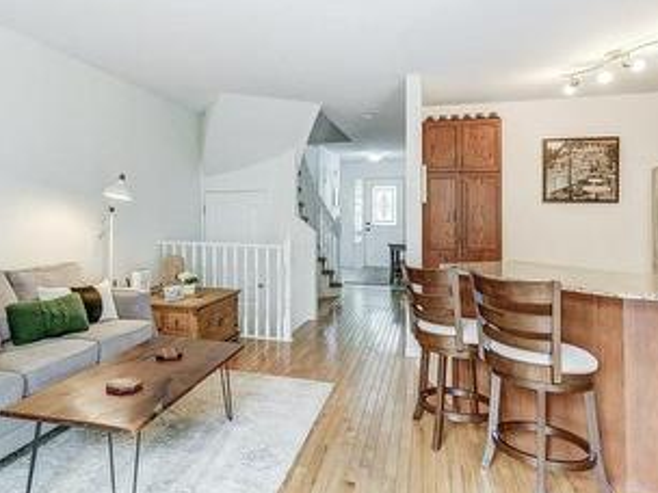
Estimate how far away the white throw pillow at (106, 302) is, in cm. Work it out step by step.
Edges: (103, 279), (109, 320)
Physical size ≈ 30.1 cm
Size in pixels = √((109 − 103)² + (320 − 279)²) = 41 px
Focal length ≈ 500 px
Distance = focal length × physical size ÷ size in pixels = 500 × 30.1 ÷ 41 = 367.1 cm
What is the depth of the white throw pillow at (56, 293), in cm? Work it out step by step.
Edges: (37, 293), (71, 293)
Physical size ≈ 23.0 cm
Size in pixels = 71 − 37 = 34 px
Distance = focal length × physical size ÷ size in pixels = 500 × 23.0 ÷ 34 = 338.2 cm
